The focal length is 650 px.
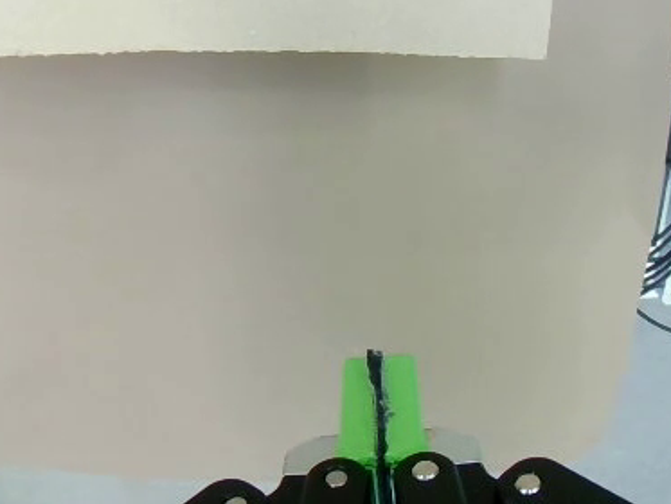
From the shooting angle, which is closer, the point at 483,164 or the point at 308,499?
the point at 308,499

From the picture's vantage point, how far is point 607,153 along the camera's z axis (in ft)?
1.338

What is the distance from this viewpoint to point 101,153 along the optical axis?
0.397 m

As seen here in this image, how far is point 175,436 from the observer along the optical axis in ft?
1.642

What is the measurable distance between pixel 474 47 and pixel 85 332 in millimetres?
340

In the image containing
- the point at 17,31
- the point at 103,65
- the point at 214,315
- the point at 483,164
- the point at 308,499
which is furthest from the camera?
the point at 214,315

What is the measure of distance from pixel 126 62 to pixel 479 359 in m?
0.322

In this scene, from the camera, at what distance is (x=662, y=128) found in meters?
0.402

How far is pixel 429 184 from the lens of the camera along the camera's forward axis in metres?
0.413

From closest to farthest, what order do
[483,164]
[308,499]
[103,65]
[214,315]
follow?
[308,499] → [103,65] → [483,164] → [214,315]

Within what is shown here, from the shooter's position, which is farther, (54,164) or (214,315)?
(214,315)

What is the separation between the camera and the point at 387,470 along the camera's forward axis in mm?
115

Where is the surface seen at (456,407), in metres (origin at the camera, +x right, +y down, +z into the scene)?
(0.094, 0.122, 0.494)

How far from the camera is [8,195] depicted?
1.334 ft

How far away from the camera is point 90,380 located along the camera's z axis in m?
0.475

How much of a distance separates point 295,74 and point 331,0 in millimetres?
118

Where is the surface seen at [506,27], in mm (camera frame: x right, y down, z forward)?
(77, -99, 272)

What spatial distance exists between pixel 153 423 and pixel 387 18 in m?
0.368

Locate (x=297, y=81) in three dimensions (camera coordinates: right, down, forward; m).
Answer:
(-0.023, -0.102, 0.382)

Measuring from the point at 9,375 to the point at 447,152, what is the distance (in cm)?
37.7

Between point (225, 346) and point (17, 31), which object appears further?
point (225, 346)

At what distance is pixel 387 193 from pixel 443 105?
6.7 cm

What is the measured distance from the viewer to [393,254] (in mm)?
434
